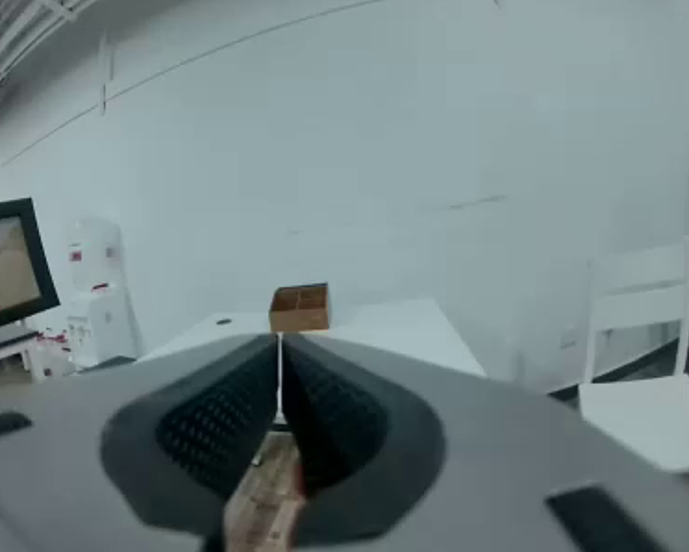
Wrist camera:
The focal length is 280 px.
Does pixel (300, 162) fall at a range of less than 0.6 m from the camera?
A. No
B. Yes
A. No
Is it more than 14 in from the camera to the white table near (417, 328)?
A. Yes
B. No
A. Yes
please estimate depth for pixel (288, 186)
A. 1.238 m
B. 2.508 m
A. 1.238 m
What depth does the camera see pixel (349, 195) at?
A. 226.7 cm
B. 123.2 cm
B. 123.2 cm
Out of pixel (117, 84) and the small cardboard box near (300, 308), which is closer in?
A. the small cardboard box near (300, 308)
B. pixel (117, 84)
A. the small cardboard box near (300, 308)
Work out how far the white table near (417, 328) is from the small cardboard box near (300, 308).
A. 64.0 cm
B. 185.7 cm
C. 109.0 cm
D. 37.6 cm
D. 37.6 cm
